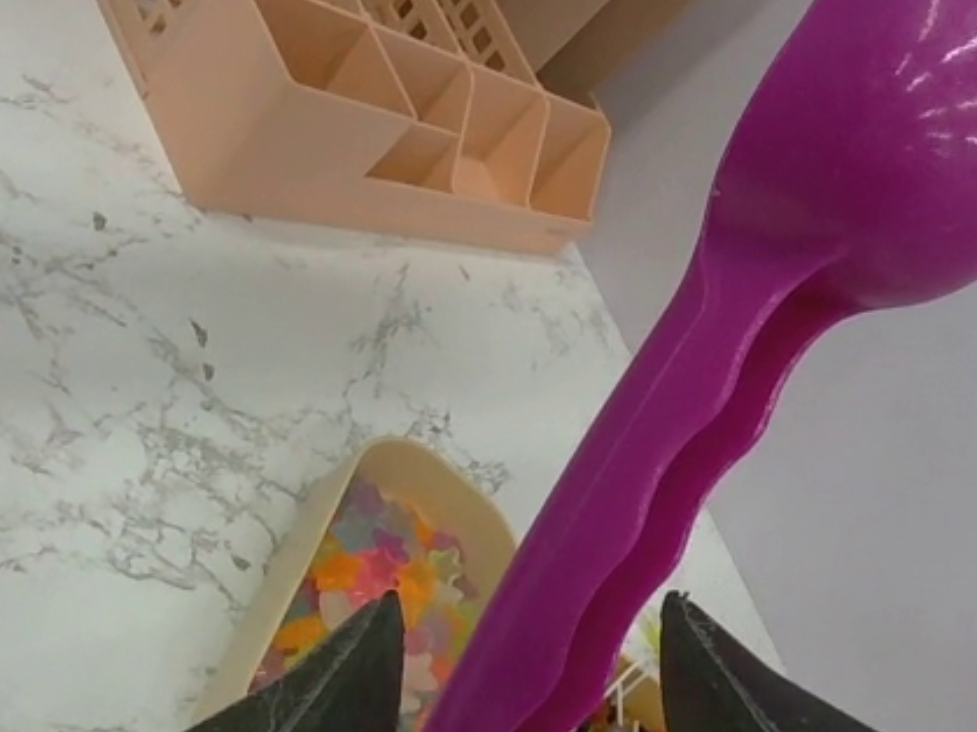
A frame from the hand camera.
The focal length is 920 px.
1. Tell me how much farther the gripper must advance to line up with the pastel tray at <402, 469>. Use centimeters.
20.4 cm
2. Given the gripper's current pointing direction, how far ahead of the fingertips is the scoop at <896, 157> in centimeters?
5.7 cm
3. Checking alignment with the scoop at <896, 157>: does the arm go left or right?
right
4. Sideways adjustment for the pastel tray at <402, 469> in centimeters?
left by 6.1 cm
